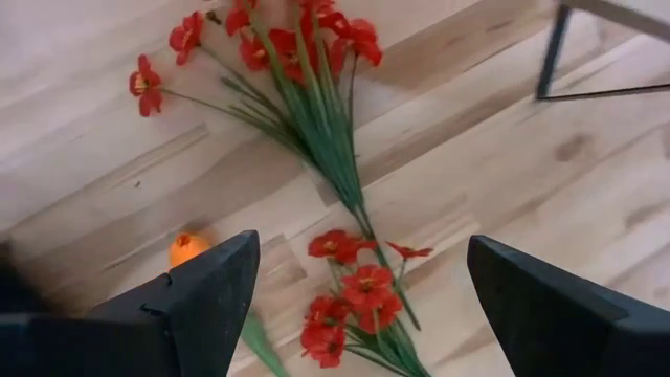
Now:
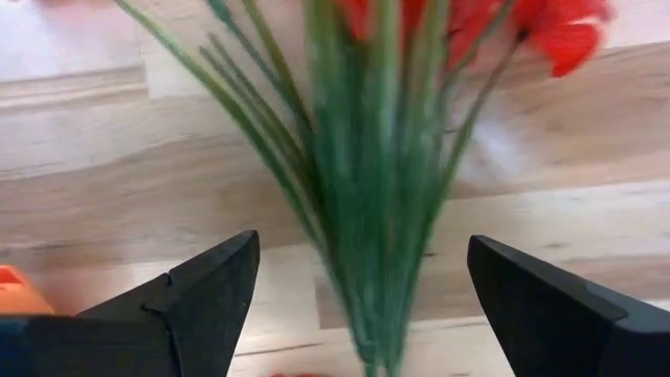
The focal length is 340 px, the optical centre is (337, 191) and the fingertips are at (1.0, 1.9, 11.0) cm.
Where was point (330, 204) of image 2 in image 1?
[312, 149]
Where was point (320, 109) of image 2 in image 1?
[293, 112]
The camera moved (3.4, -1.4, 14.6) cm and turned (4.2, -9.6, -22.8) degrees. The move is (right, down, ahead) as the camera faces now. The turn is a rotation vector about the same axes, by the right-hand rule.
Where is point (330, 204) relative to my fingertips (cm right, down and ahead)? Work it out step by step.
In image 1: (312, 149)
Lens distortion: small
Without the rotation = (312, 149) rotated by (-4.2, 9.6, 22.8) degrees = (381, 178)
Disparity in x = 381 − 330 = 51 px
Pixels from centre = 381 − 337 = 44 px
Depth = (focal length × move right − pixels from centre × move ahead) / disparity = (340 × 3.4 − 44 × 14.6) / 51 = (1156 − 642.4) / 51 = 513.6 / 51 = 10.1 cm
Right of the camera = (x − centre x) × depth / focal length = (330 − 337) × 10.1 / 340 = -0.2 cm
Down from the camera = (y − centre y) × depth / focal length = (204 − 191) × 10.1 / 340 = 0.4 cm
Offset = (right, down, depth) − fingertips = (-0.2, 0.4, 10.1) − (1.0, 1.9, 11.0) = (-1.2, -1.5, -0.9) cm
Would closing now pinch that exact spot? maybe
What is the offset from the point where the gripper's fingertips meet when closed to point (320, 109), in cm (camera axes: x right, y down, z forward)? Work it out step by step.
In image 1: (293, 112)
Lens distortion: small
Without the rotation = (293, 112) rotated by (-4.2, 9.6, 22.8) degrees = (378, 138)
Disparity in x = 378 − 320 = 58 px
Pixels from centre = 378 − 337 = 41 px
Depth = (focal length × move right − pixels from centre × move ahead) / disparity = (340 × 3.4 − 41 × 14.6) / 58 = (1156 − 598.6) / 58 = 557.4 / 58 = 9.6 cm
Right of the camera = (x − centre x) × depth / focal length = (320 − 337) × 9.6 / 340 = -0.5 cm
Down from the camera = (y − centre y) × depth / focal length = (109 − 191) × 9.6 / 340 = -2.3 cm
Offset = (right, down, depth) − fingertips = (-0.5, -2.3, 9.6) − (1.0, 1.9, 11.0) = (-1.5, -4.2, -1.4) cm
Would closing now pinch that exact spot? no
